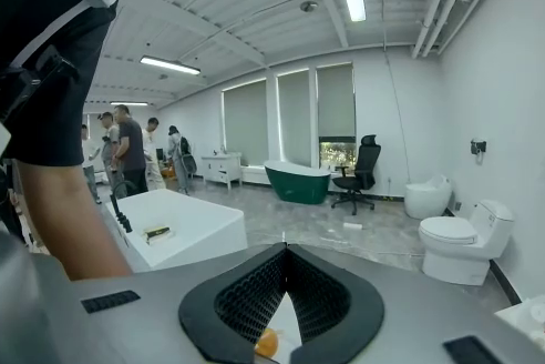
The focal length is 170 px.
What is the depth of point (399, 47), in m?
2.272
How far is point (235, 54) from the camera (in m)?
2.977
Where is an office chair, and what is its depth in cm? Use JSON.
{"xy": [356, 172], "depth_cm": 230.4}
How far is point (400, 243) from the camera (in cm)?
147.9
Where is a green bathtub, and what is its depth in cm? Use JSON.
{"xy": [297, 182], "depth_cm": 266.6}
